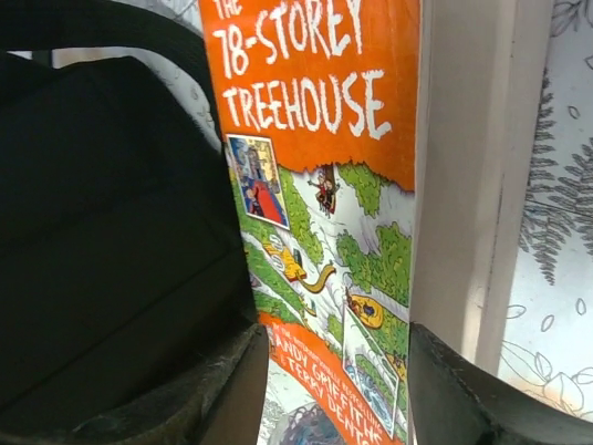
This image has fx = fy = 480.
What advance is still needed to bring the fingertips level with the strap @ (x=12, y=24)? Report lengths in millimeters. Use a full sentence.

Moving straight along its axis, the tool tip reaches the level of the strap @ (x=12, y=24) after 155 millimeters.

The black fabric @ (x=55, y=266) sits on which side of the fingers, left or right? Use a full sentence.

To line up with the black fabric @ (x=55, y=266), the gripper must shift left.

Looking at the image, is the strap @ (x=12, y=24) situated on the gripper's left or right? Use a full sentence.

Horizontally, the strap @ (x=12, y=24) is offset from the gripper to the left.

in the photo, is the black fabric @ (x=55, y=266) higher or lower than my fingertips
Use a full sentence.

The black fabric @ (x=55, y=266) is higher in the photo.

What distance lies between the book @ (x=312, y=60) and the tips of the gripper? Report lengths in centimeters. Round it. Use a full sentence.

Measured from the fingertips, the book @ (x=312, y=60) is 8 centimeters away.

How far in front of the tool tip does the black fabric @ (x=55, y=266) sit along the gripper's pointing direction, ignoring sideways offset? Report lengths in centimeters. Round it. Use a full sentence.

The axial distance from the jaws to the black fabric @ (x=55, y=266) is 5 centimeters.

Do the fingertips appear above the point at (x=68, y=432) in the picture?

Yes.

